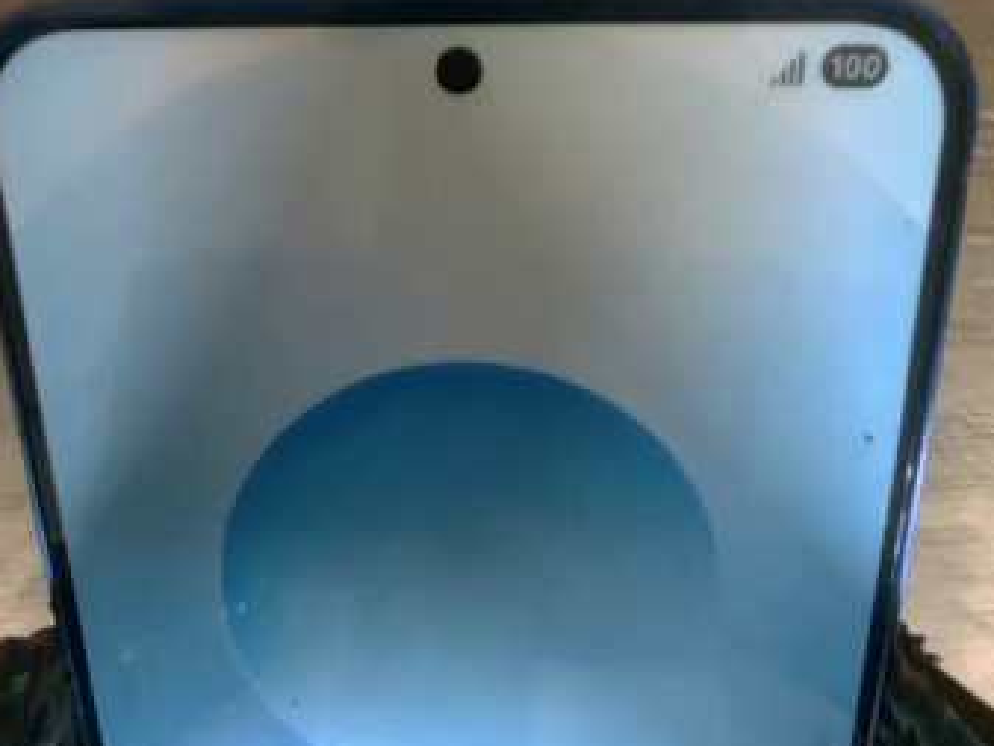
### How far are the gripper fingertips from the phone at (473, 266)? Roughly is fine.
~2in.

